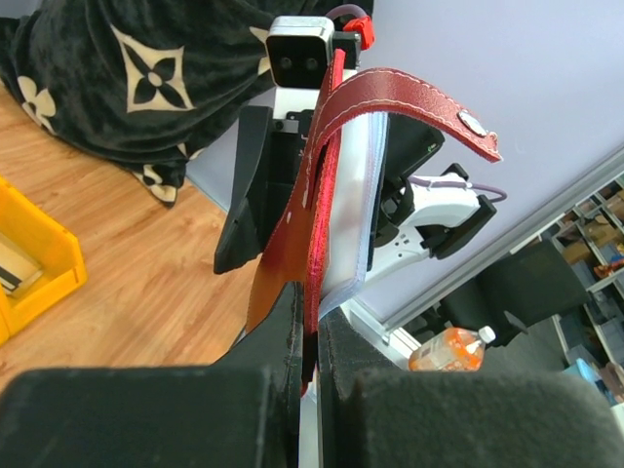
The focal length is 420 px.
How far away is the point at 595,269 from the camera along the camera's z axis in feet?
16.168

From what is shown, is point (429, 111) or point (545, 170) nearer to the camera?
point (429, 111)

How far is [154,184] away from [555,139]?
2.444 ft

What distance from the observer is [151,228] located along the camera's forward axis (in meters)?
0.744

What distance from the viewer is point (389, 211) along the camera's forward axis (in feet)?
1.351

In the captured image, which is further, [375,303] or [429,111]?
[375,303]

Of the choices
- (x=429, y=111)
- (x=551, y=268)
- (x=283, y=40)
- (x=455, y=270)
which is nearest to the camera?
(x=429, y=111)

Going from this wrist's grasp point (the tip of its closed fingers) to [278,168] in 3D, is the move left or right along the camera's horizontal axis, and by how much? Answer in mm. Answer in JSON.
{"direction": "left", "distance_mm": 23}

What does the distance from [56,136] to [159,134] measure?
0.173m

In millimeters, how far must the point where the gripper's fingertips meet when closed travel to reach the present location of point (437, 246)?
455

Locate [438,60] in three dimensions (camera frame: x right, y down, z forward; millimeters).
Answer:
(223, -304, 739)

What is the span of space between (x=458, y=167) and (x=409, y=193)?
203mm

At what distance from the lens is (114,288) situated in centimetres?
62.2

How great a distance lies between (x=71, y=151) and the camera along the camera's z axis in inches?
28.96

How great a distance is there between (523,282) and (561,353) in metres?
2.586

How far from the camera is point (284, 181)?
0.957ft

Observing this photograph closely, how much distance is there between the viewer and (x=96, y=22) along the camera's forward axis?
24.46 inches

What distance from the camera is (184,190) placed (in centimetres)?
86.8

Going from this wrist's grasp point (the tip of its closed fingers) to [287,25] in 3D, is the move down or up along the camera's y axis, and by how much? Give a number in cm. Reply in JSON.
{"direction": "up", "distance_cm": 15.6}

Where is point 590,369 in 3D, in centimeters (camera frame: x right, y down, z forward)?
(256.9, 124.6, 381.0)

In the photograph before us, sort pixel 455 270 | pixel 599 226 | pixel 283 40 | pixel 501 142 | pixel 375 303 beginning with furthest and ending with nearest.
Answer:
pixel 599 226
pixel 375 303
pixel 455 270
pixel 501 142
pixel 283 40

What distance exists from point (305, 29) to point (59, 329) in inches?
19.03

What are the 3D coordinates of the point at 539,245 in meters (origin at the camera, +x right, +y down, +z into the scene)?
(1.524, 0.075, 2.788)

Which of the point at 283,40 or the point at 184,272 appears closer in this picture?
the point at 283,40

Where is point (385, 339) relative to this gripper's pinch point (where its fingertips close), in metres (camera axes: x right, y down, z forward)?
(0.174, 0.229, 0.840)

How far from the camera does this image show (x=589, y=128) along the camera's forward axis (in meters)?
0.736

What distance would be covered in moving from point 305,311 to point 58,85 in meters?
0.749
